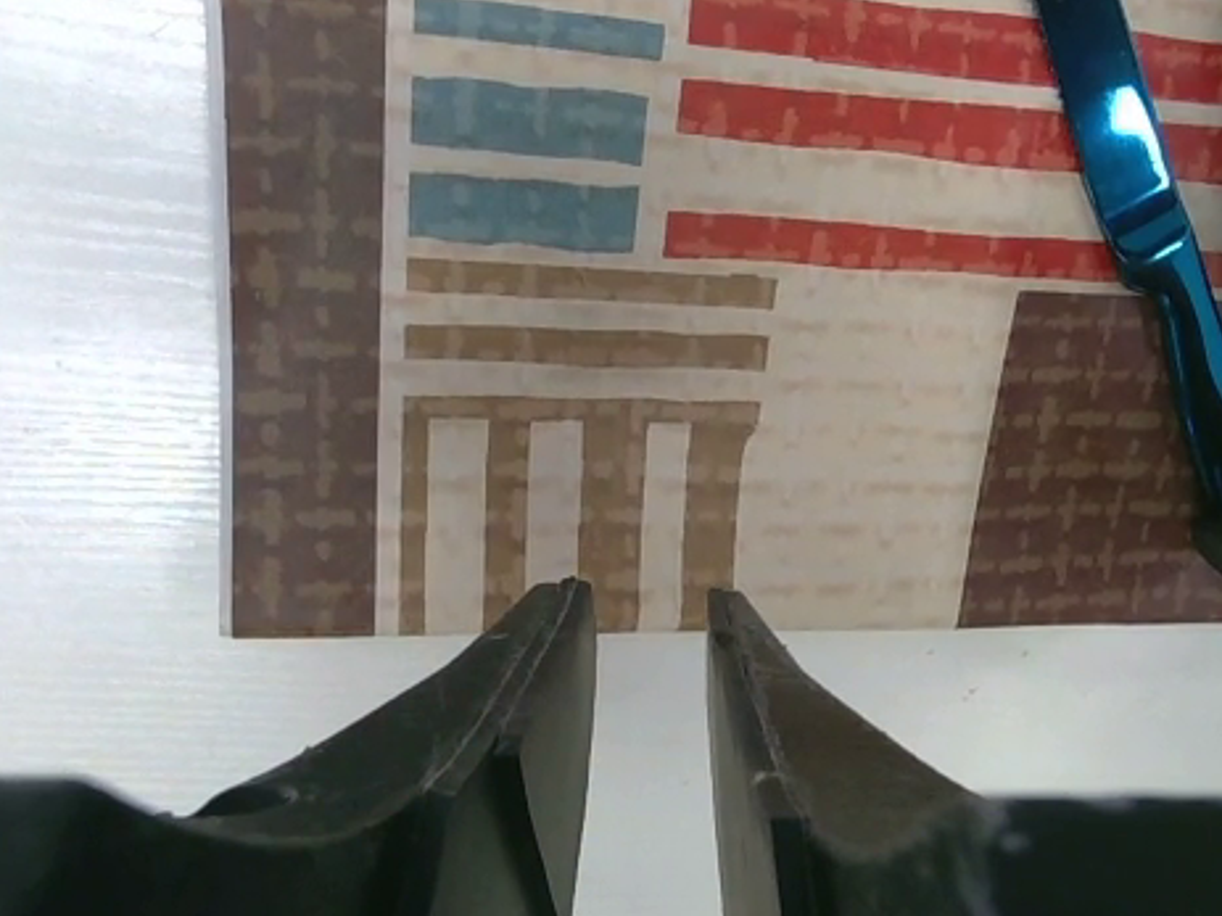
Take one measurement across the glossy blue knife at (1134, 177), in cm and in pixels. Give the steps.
True size ≈ 2.0 cm
Edge pixels: (1088, 193), (1171, 166)
Apparent size = √((1171 − 1088)² + (193 − 166)²) = 87 px
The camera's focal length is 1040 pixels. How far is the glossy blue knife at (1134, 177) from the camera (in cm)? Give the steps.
Distance from the camera = focal length × true size / apparent size = 1040 × 2.0 / 87 = 23.9 cm
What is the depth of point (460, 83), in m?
0.20
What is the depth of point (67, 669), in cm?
21.7
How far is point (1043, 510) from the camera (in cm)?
25.9
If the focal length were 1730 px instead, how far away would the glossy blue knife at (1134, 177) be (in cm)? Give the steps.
Distance from the camera = focal length × true size / apparent size = 1730 × 2.0 / 87 = 39.8 cm
